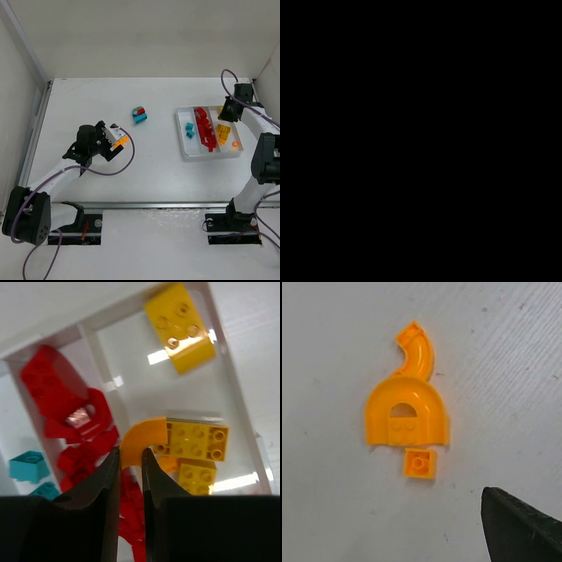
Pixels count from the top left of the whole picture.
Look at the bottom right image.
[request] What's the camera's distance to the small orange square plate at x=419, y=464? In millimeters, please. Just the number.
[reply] 219
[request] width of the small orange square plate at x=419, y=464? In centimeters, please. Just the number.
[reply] 1.8
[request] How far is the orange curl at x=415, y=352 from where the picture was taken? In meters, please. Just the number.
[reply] 0.222
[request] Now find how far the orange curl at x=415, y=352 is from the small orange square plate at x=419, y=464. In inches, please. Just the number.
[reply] 2.5
